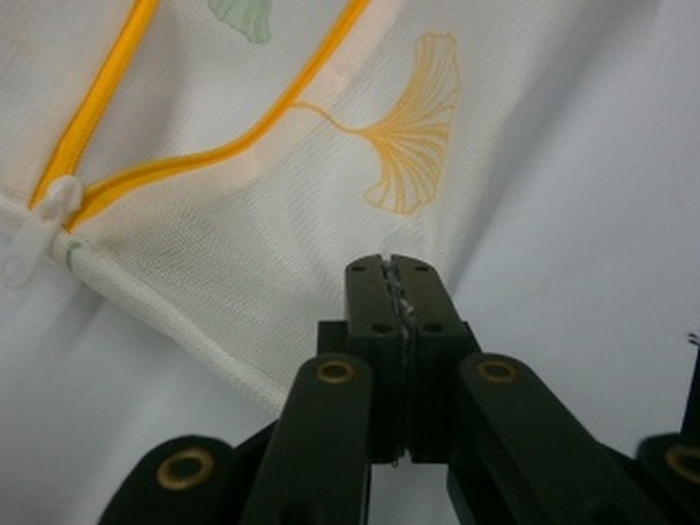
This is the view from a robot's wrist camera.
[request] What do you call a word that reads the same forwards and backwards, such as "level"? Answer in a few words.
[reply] A palindrome
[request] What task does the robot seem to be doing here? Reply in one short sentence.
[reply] It seems to be handling or getting ready to handle a white mesh bag lying on a pale surface.
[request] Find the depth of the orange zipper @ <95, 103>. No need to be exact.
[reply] 123 mm
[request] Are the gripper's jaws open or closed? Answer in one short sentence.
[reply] The gripper's jaws are closed, or very nearly so.
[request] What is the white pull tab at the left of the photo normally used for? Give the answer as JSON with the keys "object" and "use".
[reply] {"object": "pull tab", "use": "sliding a fastener open or closed"}
